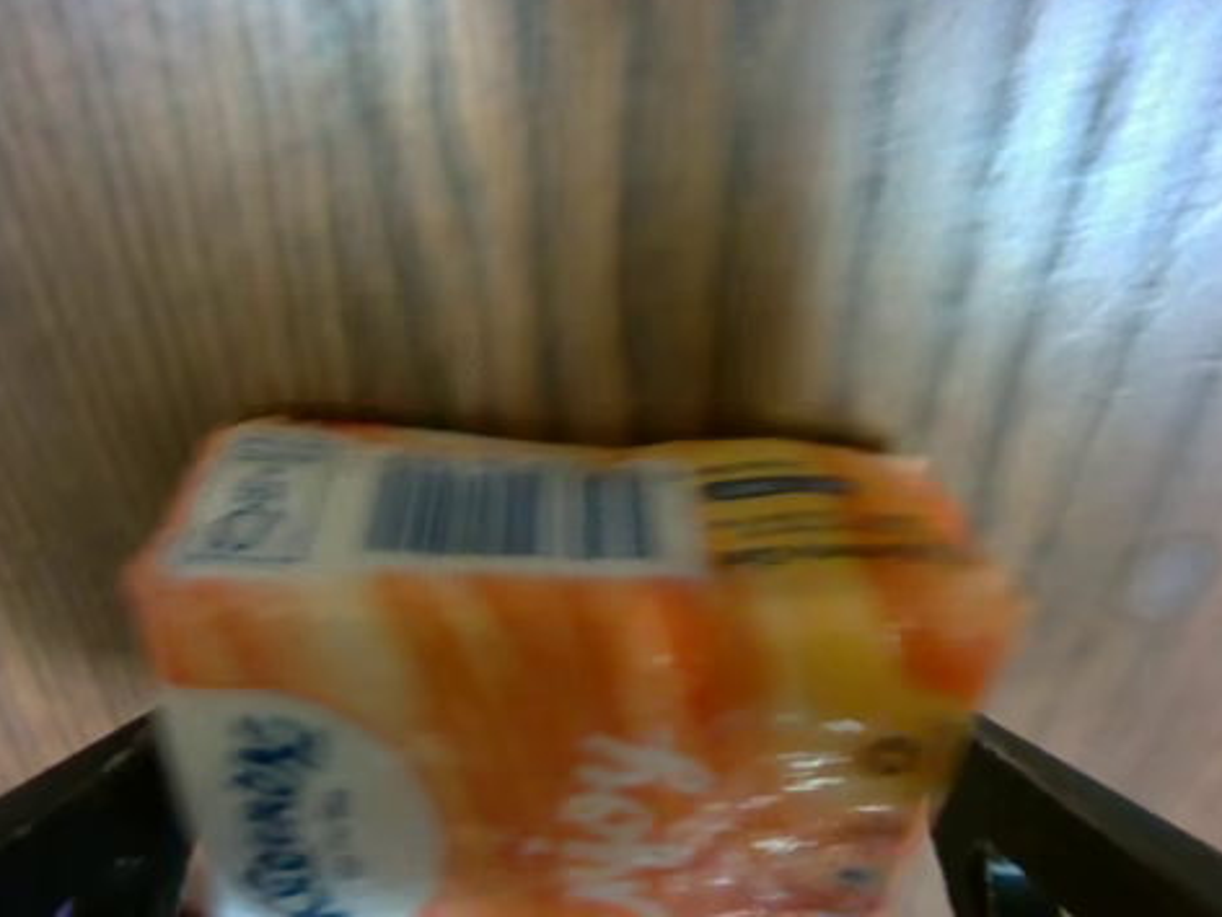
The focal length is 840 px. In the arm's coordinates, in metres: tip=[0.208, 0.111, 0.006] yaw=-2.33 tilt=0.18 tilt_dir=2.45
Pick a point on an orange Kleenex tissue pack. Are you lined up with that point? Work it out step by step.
Orange Kleenex tissue pack: pixel (578, 679)
Where the gripper would land: (560, 755)
Gap right in the image ≈ 0.001 m
Gap up in the image ≈ 0.026 m
Image right, in the arm's axes = (cos(yaw), sin(yaw)) = (cos(-2.33), sin(-2.33)) = (-0.688, -0.725)
Image up, in the arm's axes = (-sin(yaw), cos(yaw)) = (0.725, -0.688)
Move = gap right · image right + gap up · image up = 0.001 · (-0.688, -0.725) + 0.026 · (0.725, -0.688) = (0.018, -0.019) m
New position = tip + move = (0.208, 0.111) + (0.018, -0.019) = (0.226, 0.092) m
Length of the move = √(0.018² + (-0.019)²) = 0.026 m
Lined up (within 0.02 m)? 0.026 ≥ 0.02, so no
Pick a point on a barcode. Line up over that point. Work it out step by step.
Barcode: pixel (456, 506)
Where the gripper would land: (560, 755)
Gap right in the image ≈ -0.010 m
Gap up in the image ≈ 0.035 m
Image right, in the arm's axes = (cos(yaw), sin(yaw)) = (cos(-2.33), sin(-2.33)) = (-0.688, -0.725)
Image up, in the arm's axes = (-sin(yaw), cos(yaw)) = (0.725, -0.688)
Move = gap right · image right + gap up · image up = -0.010 · (-0.688, -0.725) + 0.035 · (0.725, -0.688) = (0.032, -0.017) m
New position = tip + move = (0.208, 0.111) + (0.032, -0.017) = (0.240, 0.094) m
Length of the move = √(0.032² + (-0.017)²) = 0.036 m
Lined up before moving (within 0.02 m)? 0.036 ≥ 0.02, so no
